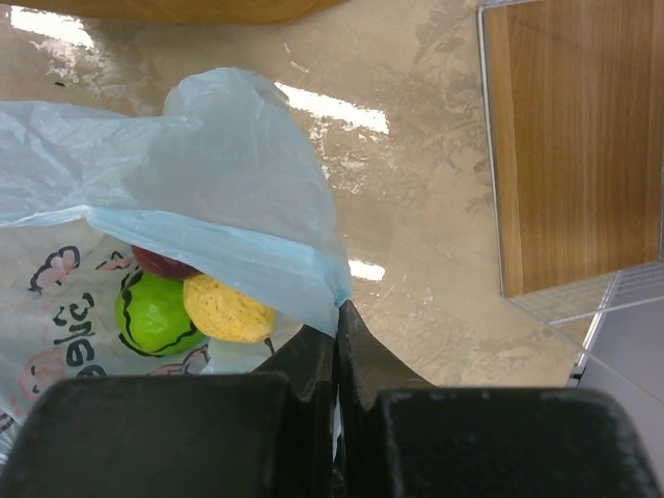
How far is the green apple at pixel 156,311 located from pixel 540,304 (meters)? Straight line: 0.403 meters.
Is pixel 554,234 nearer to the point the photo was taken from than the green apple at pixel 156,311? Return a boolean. False
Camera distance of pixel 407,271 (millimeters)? Roughly 436 millimeters from the viewpoint.
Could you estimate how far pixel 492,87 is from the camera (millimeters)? 393 millimeters or so.
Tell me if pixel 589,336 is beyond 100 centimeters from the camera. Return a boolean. False
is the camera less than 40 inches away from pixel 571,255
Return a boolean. True
